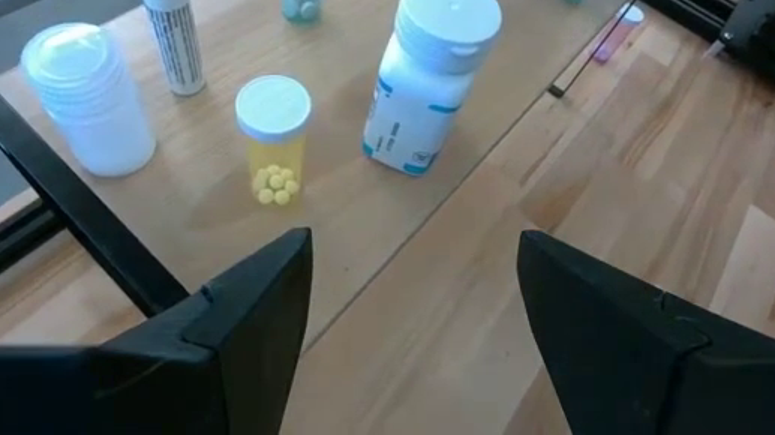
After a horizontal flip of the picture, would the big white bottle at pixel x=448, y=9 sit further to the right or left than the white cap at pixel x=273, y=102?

left

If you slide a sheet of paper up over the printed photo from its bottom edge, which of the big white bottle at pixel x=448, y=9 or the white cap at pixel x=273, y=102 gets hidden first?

the white cap

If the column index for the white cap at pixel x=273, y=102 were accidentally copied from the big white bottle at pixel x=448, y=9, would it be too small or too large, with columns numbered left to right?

too large

